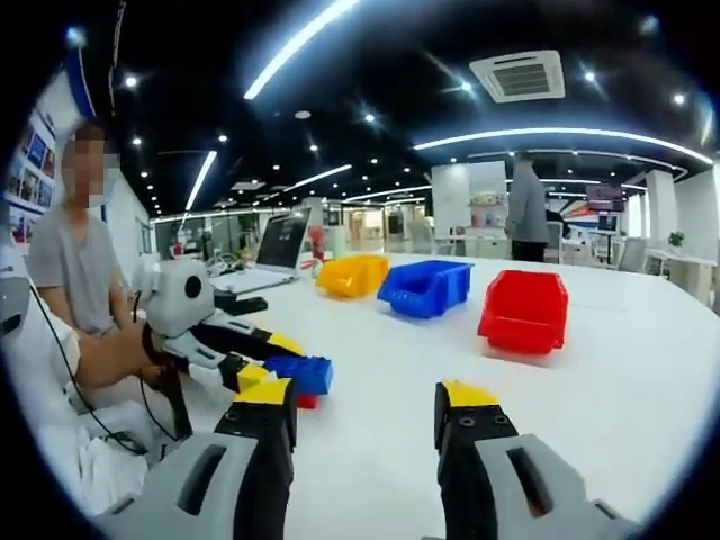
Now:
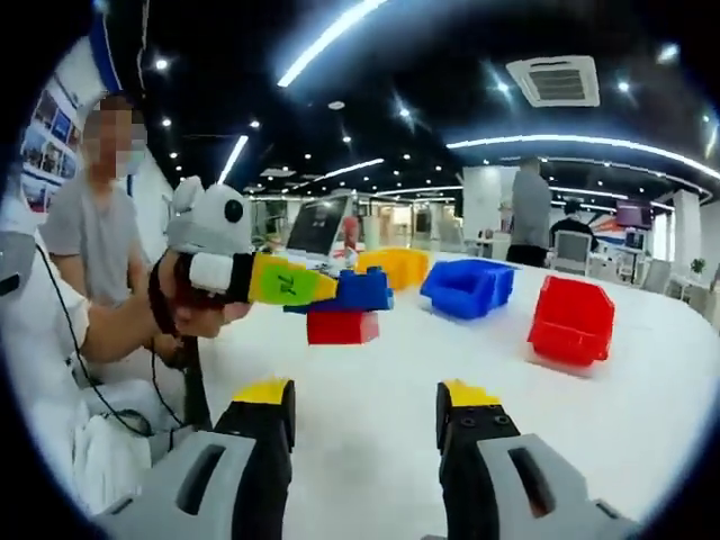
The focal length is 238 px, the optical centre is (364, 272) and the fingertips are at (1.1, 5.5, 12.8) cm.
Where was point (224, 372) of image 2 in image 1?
[203, 391]
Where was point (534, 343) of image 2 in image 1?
[489, 338]
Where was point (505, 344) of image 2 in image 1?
[462, 341]
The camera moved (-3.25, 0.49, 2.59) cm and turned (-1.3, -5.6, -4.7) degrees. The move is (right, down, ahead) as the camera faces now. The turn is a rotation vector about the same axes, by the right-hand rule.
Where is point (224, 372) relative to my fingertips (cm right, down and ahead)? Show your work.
In image 1: (203, 391)
Lens distortion: too large to triangulate
Depth by eye ~ 20.1 cm
Right of the camera ~ -14.7 cm
Down from the camera ~ 10.6 cm
From the fingertips = (right, down, depth) - fingertips = (-14.7, 10.6, 20.1) - (1.1, 5.5, 12.8) = (-15.8, 5.1, 7.3) cm
Would closing now pinch that exact spot? no
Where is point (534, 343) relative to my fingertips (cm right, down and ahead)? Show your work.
In image 1: (489, 338)
Lens distortion: too large to triangulate
Depth by eye ~ 23.0 cm
Right of the camera ~ 21.2 cm
Down from the camera ~ 8.9 cm
From the fingertips = (right, down, depth) - fingertips = (21.2, 8.9, 23.0) - (1.1, 5.5, 12.8) = (20.1, 3.4, 10.2) cm
Would closing now pinch that exact spot? no
